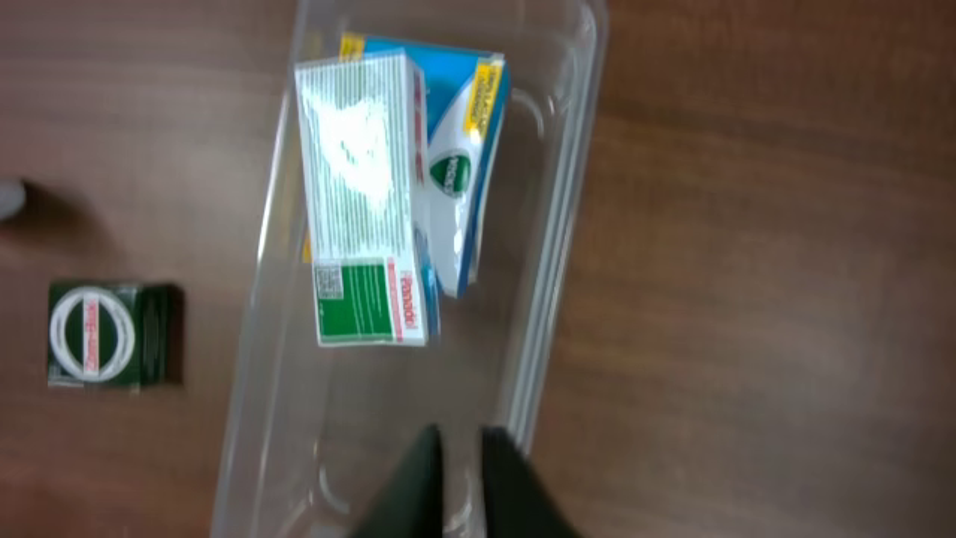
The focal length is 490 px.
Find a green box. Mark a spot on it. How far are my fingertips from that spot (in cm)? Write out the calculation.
Where the fingertips would meet: pixel (472, 445), depth ≈ 9.5 cm
Green box: pixel (108, 342), depth ≈ 29.7 cm
Ahead = object depth - fingertip depth = 29.7 - 9.5 = 20.2 cm
Right of the fingertips ≈ -22.6 cm
Down from the fingertips ≈ 1.2 cm
Straight-line distance = √(ahead² + right² + down²) = √(20.2² + (-22.6)² + 1.2²) = 30.3 cm
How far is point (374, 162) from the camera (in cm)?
20.2
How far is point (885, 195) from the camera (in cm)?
28.7
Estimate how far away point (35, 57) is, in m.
0.32
